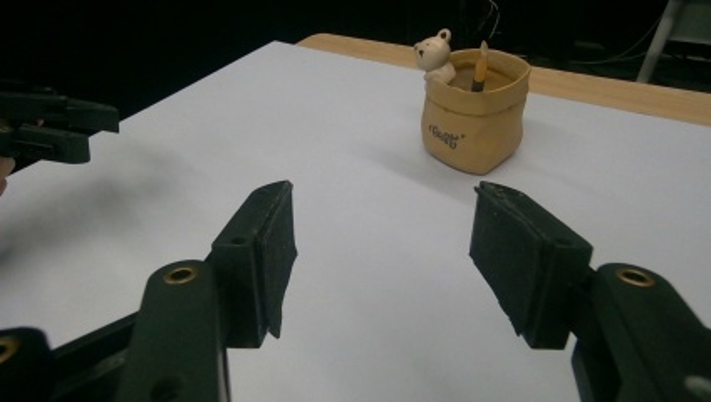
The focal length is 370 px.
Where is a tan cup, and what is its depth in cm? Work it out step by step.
Position in the image: (472, 121)
Endpoints: (425, 105), (521, 116)
Span in pixels = √((521 - 425)² + (116 - 105)²) = 97 px
Real span ≈ 7.4 cm
Distance = focal length · real span / span in pixels = 370 · 7.4 / 97 = 28.2 cm
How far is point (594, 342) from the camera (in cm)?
6.8
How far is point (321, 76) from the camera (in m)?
0.505
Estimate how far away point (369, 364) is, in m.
0.210
